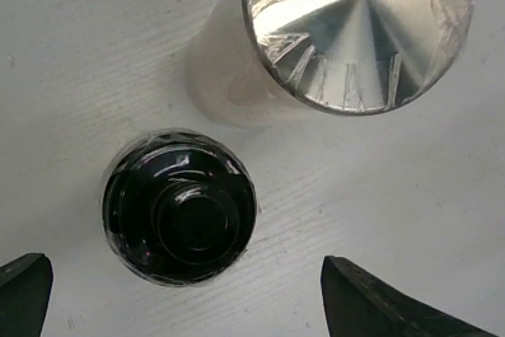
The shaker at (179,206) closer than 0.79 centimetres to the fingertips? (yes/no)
No.

